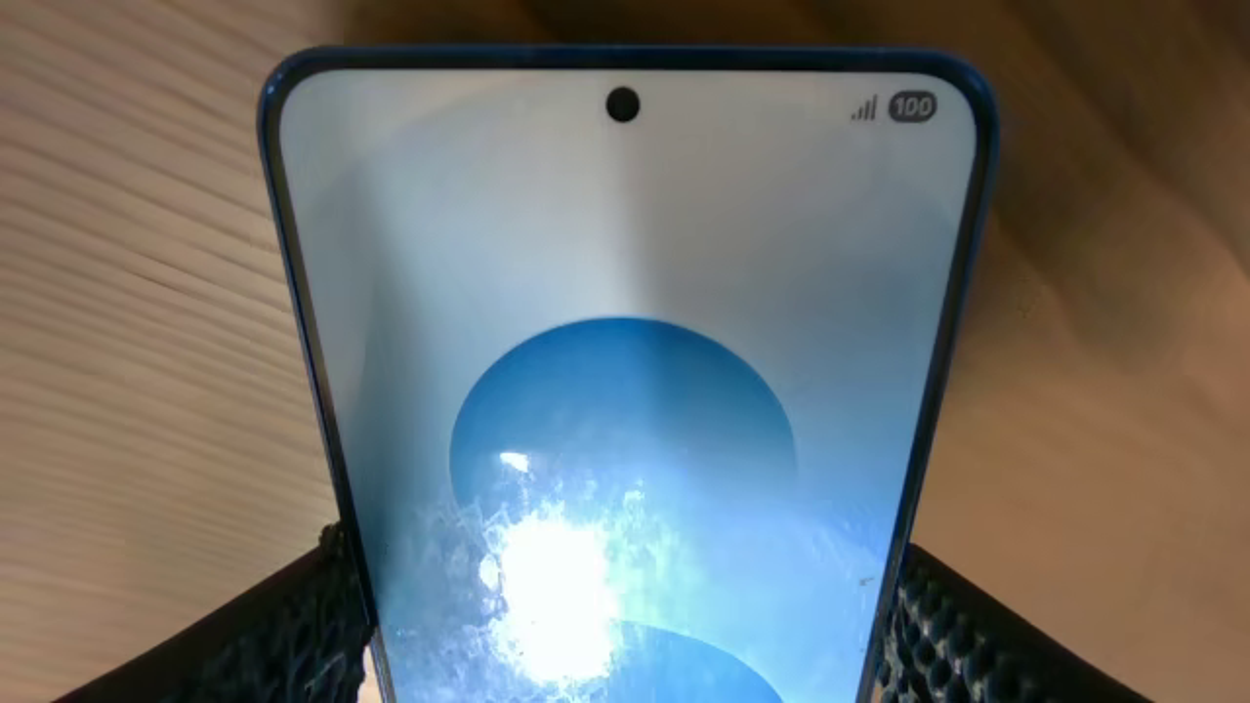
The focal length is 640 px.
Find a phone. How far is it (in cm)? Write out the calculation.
Position in the image: (631, 243)
Edge pixels: (311, 375), (944, 375)
Span in the image = 944 - 311 = 633 px
True span ~ 7.5 cm
Depth = focal length * true span / span in the image = 640 * 7.5 / 633 = 7.6 cm
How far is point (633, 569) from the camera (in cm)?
8.5
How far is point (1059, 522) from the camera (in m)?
0.132
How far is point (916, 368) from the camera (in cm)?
7.4
